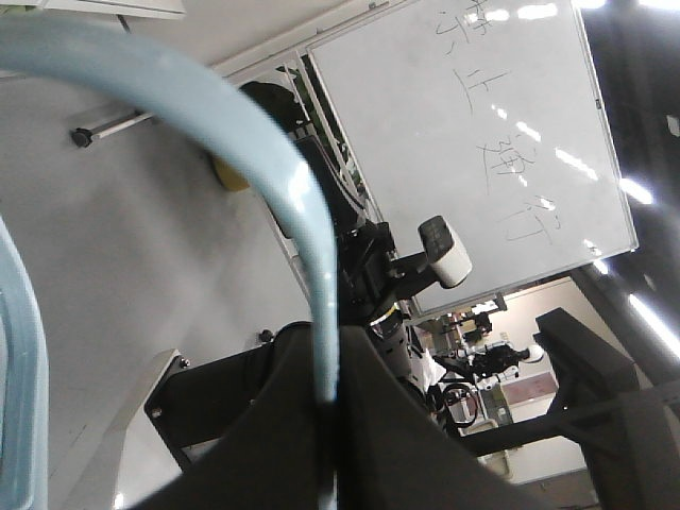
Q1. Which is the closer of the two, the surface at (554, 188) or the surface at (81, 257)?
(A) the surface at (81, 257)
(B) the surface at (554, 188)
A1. (A)

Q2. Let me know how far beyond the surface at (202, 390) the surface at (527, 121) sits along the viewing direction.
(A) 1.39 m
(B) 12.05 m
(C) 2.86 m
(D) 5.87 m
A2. (A)

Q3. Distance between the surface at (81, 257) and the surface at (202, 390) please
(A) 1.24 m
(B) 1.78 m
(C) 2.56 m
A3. (A)

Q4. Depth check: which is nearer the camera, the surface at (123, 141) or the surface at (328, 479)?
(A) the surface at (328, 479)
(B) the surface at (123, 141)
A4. (A)

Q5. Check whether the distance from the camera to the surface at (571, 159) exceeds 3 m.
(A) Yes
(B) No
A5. (B)

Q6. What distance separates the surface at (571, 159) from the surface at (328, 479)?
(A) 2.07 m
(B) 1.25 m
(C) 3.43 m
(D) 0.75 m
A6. (A)

